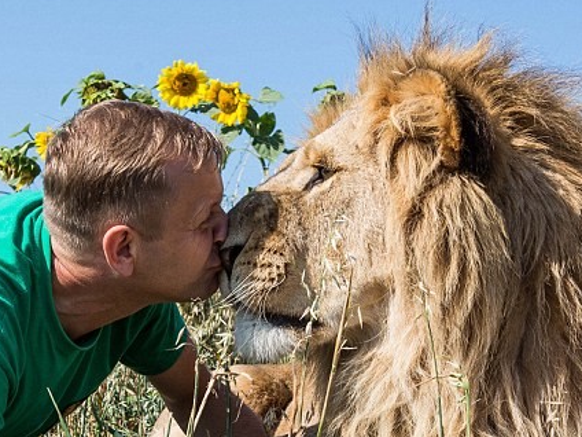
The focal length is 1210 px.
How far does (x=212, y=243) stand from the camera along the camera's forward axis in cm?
373

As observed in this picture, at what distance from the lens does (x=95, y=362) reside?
3.93 meters

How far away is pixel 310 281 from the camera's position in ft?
12.2

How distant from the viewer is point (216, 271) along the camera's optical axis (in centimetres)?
382

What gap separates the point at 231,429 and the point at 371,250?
72 cm

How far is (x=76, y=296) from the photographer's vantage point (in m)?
3.66

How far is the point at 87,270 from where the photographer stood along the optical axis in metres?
3.57

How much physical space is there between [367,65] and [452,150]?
2.18 ft

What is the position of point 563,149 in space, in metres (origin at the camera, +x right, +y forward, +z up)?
(0.85, 3.86, 0.21)

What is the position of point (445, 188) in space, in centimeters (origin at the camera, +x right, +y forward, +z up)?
(45, 357, 8)

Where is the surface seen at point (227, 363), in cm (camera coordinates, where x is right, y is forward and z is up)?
(-23, 441, -53)

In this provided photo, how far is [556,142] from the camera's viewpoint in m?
3.86

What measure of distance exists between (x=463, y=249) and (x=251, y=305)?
664 mm

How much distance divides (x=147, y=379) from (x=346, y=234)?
134 cm

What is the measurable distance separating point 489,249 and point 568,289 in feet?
0.90

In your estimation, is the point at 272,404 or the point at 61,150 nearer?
the point at 61,150

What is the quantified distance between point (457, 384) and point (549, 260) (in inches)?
25.4

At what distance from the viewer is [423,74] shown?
3.69m

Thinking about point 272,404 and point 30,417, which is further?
point 272,404

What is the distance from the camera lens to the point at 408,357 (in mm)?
3607
